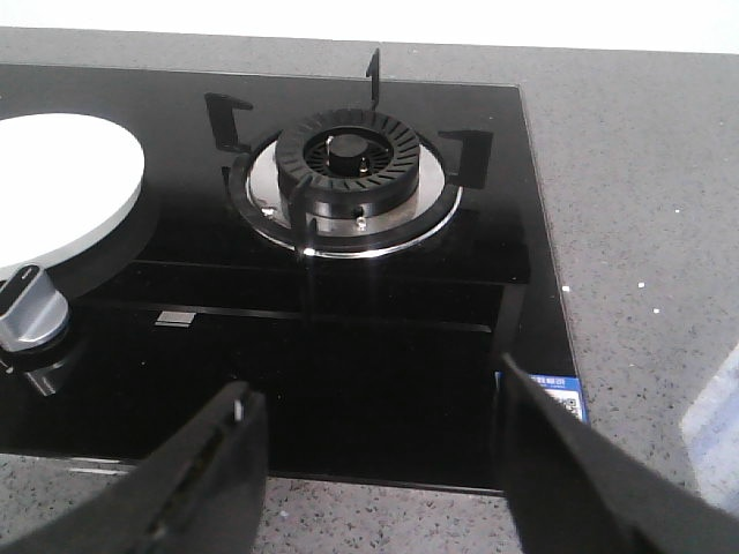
Q: Between the spot at (361, 149) and the spot at (171, 511), which is further from where the shot was taken?
A: the spot at (361, 149)
Q: Tell me the distance from the camera to the spot at (303, 513). Round it.
A: 27 centimetres
Q: Which is farther from the spot the photo was taken from, the spot at (523, 212) or the spot at (198, 455)?
A: the spot at (523, 212)
Q: How much distance separates the camera from the spot at (143, 186)? Round it.
A: 44 centimetres
